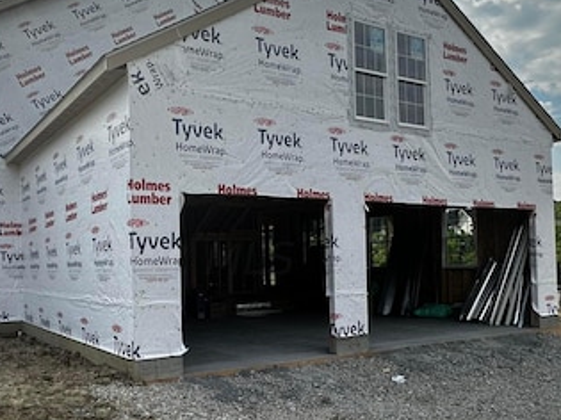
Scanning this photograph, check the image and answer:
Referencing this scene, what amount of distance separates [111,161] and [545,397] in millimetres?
6507

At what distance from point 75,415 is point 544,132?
11698mm

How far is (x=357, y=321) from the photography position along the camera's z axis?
9.52 meters

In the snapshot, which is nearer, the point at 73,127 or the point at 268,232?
the point at 73,127

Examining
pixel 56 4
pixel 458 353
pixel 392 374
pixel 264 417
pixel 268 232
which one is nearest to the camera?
pixel 264 417

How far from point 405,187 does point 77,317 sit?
6064mm

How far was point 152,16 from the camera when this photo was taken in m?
13.9

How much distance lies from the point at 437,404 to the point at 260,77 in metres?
5.08

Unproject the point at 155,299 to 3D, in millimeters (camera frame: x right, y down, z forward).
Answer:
(-1613, 1158, 7211)

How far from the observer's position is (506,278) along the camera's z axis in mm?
13907

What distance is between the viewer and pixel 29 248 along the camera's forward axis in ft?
37.6

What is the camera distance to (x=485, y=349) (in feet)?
35.6

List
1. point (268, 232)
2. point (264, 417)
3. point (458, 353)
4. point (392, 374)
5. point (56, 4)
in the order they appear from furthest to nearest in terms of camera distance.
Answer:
point (268, 232) > point (56, 4) > point (458, 353) > point (392, 374) > point (264, 417)

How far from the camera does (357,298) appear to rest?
9.61 meters

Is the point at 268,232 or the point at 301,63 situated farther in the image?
the point at 268,232

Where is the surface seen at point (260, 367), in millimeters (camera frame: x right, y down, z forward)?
(-297, 2247, 8127)

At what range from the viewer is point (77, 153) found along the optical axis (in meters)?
8.77

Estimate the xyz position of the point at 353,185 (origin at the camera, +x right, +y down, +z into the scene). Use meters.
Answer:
(1.13, -0.37, 9.87)

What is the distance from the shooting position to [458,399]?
7661 millimetres

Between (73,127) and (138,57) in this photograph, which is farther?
(73,127)

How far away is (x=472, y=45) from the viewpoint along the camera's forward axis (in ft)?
40.8

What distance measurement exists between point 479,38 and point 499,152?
226 centimetres

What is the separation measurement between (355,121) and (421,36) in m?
2.59
